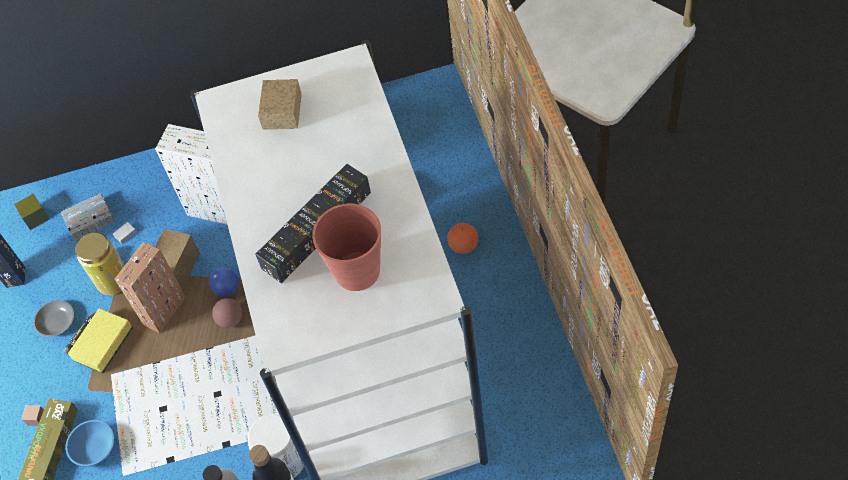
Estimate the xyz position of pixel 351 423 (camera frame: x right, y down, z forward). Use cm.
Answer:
(-11.2, 28.3, 175.2)

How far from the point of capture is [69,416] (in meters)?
2.09

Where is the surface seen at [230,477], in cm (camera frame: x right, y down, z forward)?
(-31.9, 39.1, 186.9)

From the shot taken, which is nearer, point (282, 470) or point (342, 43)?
point (282, 470)

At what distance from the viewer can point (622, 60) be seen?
298.9 centimetres

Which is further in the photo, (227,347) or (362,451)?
(227,347)

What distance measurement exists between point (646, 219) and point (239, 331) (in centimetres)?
148.5

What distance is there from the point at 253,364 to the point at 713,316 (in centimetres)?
144.9

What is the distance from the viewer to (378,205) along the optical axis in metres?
1.64

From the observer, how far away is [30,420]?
209.2 centimetres

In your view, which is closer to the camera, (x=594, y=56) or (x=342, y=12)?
(x=342, y=12)

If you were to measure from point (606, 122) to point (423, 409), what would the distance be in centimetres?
135.9

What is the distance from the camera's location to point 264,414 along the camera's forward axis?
2085mm

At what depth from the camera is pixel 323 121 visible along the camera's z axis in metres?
1.73

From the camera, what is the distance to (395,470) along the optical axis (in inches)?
78.32

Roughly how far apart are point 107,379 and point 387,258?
824 mm

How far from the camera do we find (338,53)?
1802 mm
